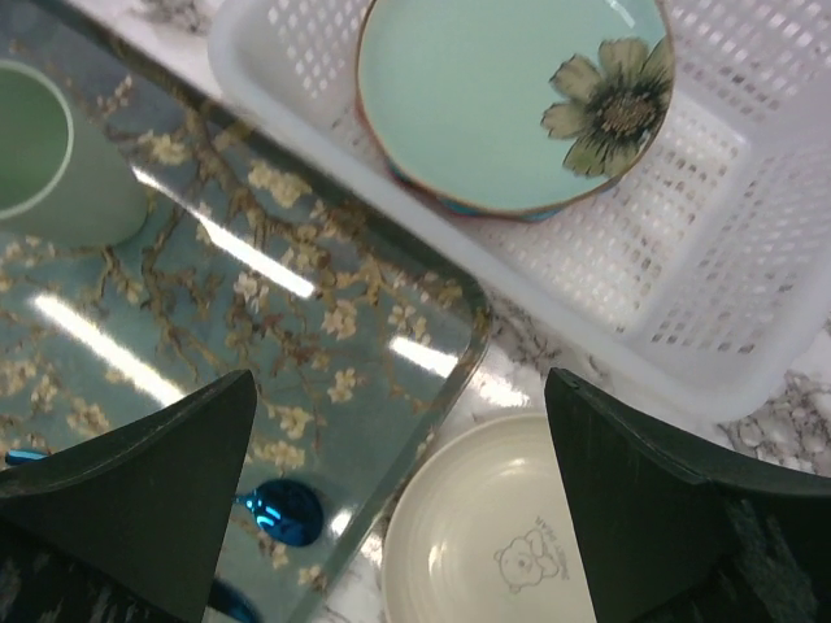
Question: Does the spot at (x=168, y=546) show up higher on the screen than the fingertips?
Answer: No.

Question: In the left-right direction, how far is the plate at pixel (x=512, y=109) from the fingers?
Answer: 6.7 cm right.

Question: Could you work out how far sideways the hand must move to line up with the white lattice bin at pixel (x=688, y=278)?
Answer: 19.8 cm right.

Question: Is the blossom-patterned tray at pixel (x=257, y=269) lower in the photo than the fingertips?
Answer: No.

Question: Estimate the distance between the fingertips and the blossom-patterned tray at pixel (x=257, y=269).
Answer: 22.8 cm.

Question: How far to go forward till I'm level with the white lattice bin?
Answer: 16.8 cm.

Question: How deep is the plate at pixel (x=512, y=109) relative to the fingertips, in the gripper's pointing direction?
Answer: 22.7 cm.

